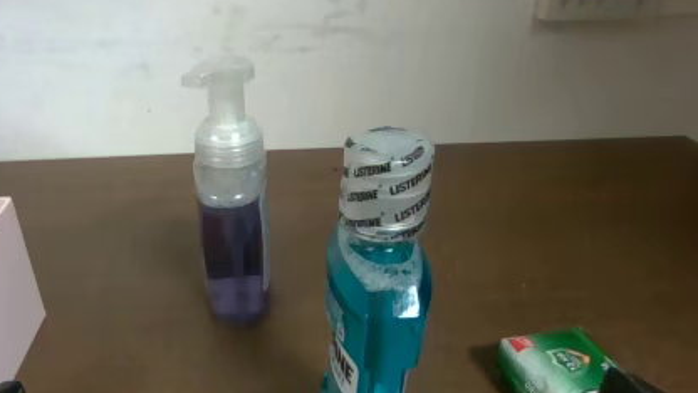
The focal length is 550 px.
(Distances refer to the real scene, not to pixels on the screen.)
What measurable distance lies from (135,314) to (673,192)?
523 millimetres

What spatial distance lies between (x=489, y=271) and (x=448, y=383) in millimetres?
129

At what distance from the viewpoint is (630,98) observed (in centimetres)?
69.1

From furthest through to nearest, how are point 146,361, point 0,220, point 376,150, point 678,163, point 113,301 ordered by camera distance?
point 678,163 > point 113,301 > point 146,361 > point 0,220 > point 376,150

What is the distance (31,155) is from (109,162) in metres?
0.093

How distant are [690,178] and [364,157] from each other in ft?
1.810

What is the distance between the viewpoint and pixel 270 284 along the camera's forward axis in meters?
0.402

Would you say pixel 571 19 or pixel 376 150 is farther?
pixel 571 19

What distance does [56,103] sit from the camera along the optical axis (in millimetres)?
559

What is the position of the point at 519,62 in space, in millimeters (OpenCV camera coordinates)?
(190, -150, 642)

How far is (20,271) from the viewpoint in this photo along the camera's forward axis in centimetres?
32.1

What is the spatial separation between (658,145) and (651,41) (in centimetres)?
12.3

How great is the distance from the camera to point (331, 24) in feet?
1.899

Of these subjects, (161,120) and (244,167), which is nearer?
(244,167)

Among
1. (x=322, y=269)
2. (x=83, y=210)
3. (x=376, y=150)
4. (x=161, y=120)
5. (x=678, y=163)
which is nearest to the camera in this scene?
(x=376, y=150)

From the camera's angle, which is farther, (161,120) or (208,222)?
(161,120)

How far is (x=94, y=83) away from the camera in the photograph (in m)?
0.557

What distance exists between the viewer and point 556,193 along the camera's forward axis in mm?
562

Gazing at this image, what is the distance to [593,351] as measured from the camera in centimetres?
31.4

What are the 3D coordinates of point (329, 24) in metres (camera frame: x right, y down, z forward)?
(-0.022, -0.181, 0.579)

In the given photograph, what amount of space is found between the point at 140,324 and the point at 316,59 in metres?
0.353

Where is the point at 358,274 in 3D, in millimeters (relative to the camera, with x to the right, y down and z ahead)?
(3, 27, 191)

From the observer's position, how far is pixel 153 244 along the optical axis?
0.442 metres
